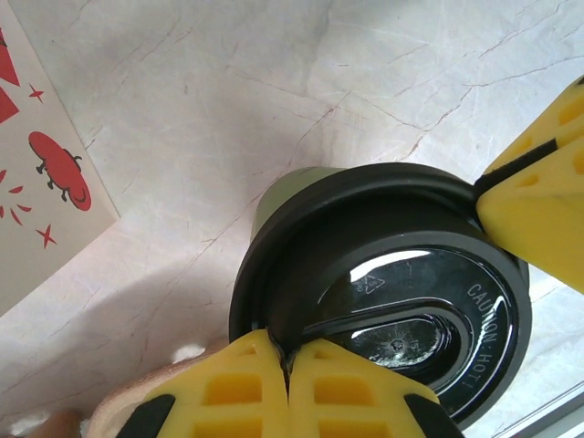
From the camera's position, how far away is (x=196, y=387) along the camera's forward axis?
6.6 cm

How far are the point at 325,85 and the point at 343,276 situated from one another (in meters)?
0.135

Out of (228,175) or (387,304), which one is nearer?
(387,304)

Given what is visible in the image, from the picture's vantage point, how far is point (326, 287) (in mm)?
79

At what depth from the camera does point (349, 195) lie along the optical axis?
0.279 feet

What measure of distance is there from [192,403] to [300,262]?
0.037m

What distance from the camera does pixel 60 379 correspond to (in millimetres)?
212

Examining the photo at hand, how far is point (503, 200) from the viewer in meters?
0.083

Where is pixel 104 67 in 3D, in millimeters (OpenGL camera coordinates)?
(-88, 74, -171)

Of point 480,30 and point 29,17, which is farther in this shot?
point 480,30

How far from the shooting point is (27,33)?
16.4 cm

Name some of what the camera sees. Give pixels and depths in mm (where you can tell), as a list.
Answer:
- printed paper bag [36,164]
- takeout coffee [383,283]: 87 mm

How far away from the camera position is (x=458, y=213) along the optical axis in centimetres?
9.4

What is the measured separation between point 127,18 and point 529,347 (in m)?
0.327

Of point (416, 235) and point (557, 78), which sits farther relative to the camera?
point (557, 78)

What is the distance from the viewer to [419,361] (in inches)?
4.01

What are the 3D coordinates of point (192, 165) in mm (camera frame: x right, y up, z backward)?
(-50, 29, -190)

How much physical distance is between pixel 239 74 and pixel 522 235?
0.485ft
